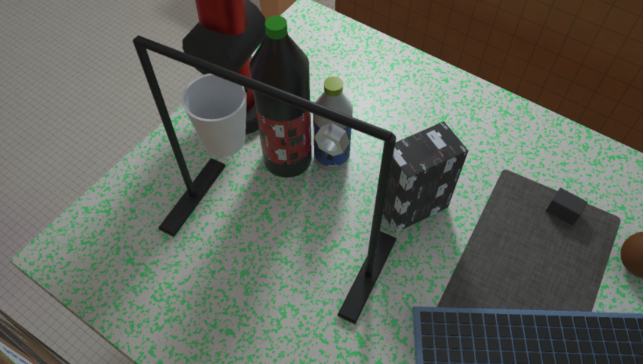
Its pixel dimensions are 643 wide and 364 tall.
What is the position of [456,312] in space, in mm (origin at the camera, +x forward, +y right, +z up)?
(853, 203, -196)

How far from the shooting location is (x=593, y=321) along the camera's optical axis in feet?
2.76

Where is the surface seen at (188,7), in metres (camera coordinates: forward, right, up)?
(2.225, -0.522, 0.683)

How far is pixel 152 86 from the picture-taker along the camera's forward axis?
741mm

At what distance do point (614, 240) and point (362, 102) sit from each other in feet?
1.66

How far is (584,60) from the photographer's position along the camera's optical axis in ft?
3.77

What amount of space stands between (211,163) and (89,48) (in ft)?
4.45

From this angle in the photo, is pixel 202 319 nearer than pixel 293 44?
No

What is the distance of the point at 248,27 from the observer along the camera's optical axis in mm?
913

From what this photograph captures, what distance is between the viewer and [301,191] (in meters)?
0.99

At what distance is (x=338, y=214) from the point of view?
0.96 metres

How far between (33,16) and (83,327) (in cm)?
132.7

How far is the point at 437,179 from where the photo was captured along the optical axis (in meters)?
0.86

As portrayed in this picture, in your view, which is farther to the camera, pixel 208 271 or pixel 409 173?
pixel 208 271

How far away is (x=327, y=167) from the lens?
3.299 ft

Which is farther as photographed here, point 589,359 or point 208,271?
point 208,271

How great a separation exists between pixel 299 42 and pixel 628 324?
795 mm
